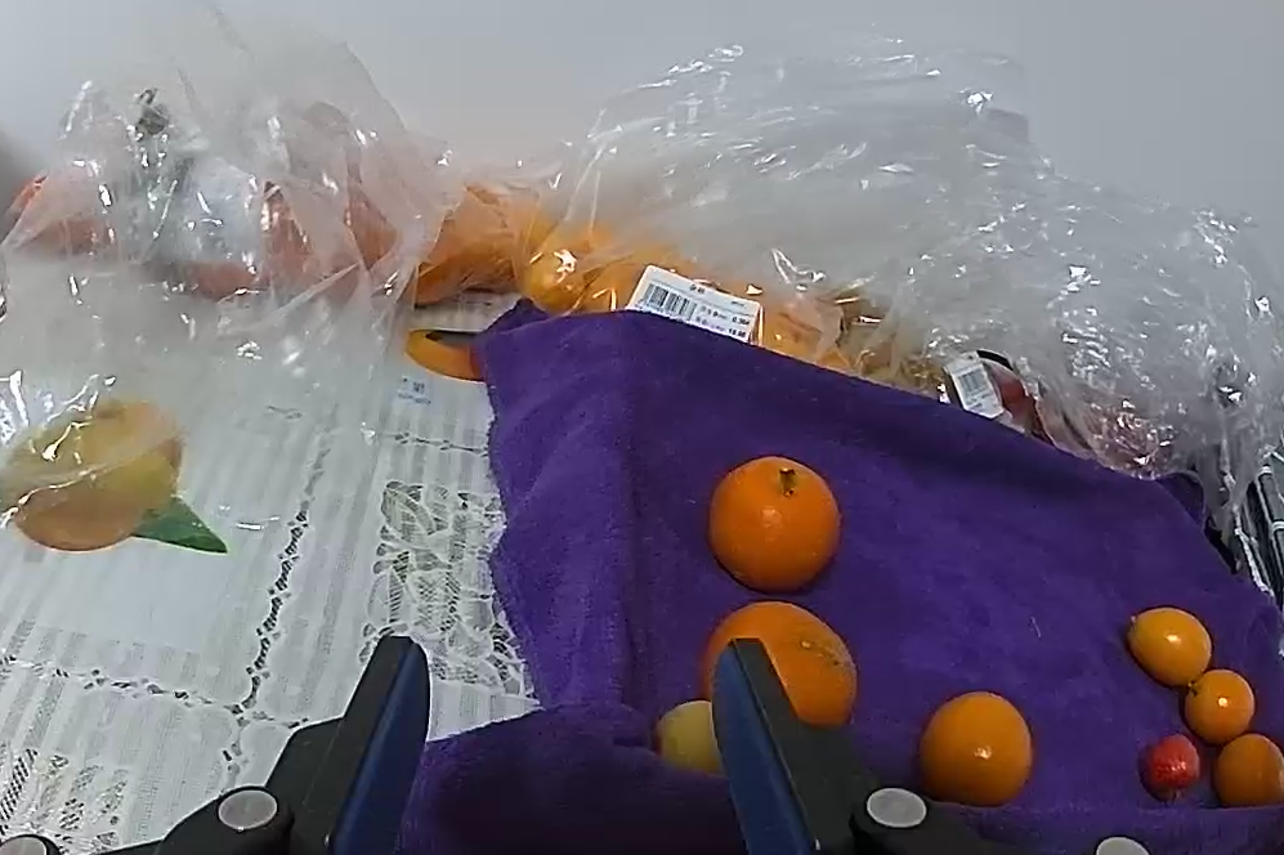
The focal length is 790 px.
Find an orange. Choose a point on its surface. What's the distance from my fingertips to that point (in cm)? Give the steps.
Where the fingertips would meet: at (570, 658), depth ≈ 13.1 cm
Orange: at (773, 529), depth ≈ 23.0 cm
Forward = object depth − fingertip depth = 23.0 − 13.1 = 9.9 cm
Right of the fingertips ≈ 6.0 cm
Down from the fingertips ≈ -1.2 cm
Straight-line distance = √(forward² + right² + down²) = √(9.9² + 6.0² + (-1.2)²) = 11.6 cm
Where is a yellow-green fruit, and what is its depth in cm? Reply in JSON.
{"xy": [687, 739], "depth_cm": 16.8}
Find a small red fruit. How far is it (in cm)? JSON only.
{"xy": [1166, 762], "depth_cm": 20.2}
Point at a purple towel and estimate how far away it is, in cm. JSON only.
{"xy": [994, 559], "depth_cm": 29.7}
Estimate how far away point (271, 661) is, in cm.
17.9
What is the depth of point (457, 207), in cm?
36.7
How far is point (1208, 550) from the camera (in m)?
0.31
